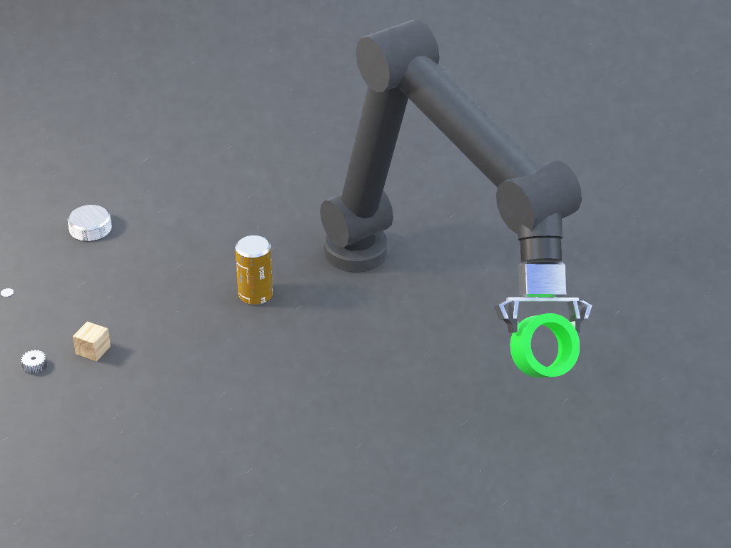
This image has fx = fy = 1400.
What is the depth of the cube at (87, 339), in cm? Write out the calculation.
Real size: about 6.9 cm
Edges: (74, 335), (109, 347)
Size in the image = sqrt((109 - 74)^2 + (347 - 335)^2) = 37 px
Depth = focal length * real size / size in the image = 1400 * 6.9 / 37 = 261.1 cm
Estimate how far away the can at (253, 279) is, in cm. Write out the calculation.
Real size: about 13.2 cm
Edges: (252, 235), (255, 304)
Size in the image = sqrt((255 - 252)^2 + (304 - 235)^2) = 69 px
Depth = focal length * real size / size in the image = 1400 * 13.2 / 69 = 267.8 cm
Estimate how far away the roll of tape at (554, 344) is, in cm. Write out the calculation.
Real size: about 11.6 cm
Edges: (510, 350), (579, 341)
Size in the image = sqrt((579 - 510)^2 + (350 - 341)^2) = 70 px
Depth = focal length * real size / size in the image = 1400 * 11.6 / 70 = 232.0 cm
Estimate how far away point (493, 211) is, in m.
2.901
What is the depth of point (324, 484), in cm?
230.7
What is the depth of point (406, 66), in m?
2.355
